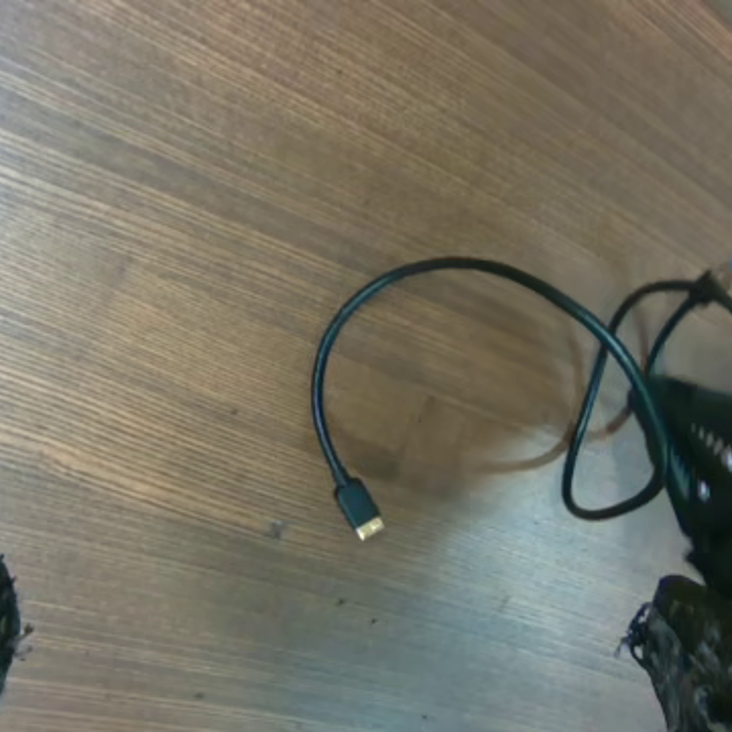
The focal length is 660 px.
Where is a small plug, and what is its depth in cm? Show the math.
Pixel: (354, 499)
Edges: (343, 482), (374, 533)
Span in pixels = √((374 - 343)² + (533 - 482)²) = 60 px
Actual span ≈ 3.2 cm
Distance from the camera = focal length × actual span / span in pixels = 660 × 3.2 / 60 = 35.2 cm
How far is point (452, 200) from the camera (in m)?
0.347
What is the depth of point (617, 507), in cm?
40.5
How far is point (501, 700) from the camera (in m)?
0.392
